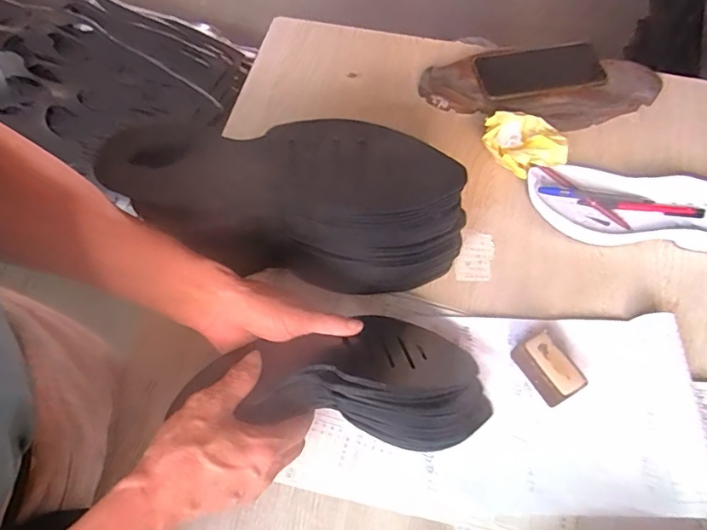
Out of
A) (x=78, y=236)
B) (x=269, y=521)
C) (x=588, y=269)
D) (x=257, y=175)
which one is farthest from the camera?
(x=588, y=269)

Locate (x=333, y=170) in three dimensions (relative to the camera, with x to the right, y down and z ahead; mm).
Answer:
(-17, -78, 414)

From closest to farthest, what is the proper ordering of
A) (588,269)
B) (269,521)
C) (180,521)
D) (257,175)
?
1. (180,521)
2. (257,175)
3. (269,521)
4. (588,269)

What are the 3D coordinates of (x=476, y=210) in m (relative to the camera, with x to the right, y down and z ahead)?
(0.155, -0.069, 0.627)

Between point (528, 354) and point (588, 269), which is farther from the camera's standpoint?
point (588, 269)

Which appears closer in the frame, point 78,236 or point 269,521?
point 78,236

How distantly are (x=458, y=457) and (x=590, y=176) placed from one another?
15.38 inches

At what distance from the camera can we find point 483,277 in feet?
1.915

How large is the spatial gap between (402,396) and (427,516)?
0.492ft

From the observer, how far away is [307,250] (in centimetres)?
50.7

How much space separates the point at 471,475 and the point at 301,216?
0.971ft

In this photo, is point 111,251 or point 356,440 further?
point 356,440

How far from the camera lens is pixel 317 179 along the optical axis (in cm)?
40.9

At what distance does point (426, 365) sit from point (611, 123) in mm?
479

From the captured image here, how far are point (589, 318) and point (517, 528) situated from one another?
0.235m

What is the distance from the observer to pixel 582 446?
0.486m

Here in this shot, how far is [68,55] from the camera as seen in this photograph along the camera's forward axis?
4.400ft

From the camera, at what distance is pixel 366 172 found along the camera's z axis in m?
0.414

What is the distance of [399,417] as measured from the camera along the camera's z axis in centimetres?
40.2

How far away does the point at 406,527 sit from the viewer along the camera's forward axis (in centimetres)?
46.2

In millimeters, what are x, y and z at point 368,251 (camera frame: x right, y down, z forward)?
(14, -12, 470)

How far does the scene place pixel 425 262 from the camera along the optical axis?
51.8 centimetres

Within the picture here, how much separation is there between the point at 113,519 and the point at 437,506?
290 mm
